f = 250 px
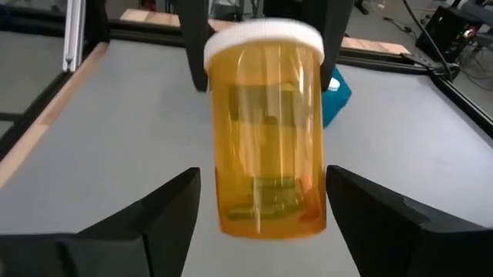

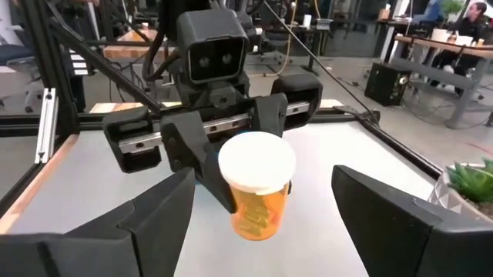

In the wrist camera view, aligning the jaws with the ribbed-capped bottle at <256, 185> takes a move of 0.4 cm to the left and 1.4 cm down.
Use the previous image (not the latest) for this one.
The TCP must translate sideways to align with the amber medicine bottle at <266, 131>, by 0.4 cm to the left.
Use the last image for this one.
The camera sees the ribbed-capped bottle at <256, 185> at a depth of 13.1 cm.
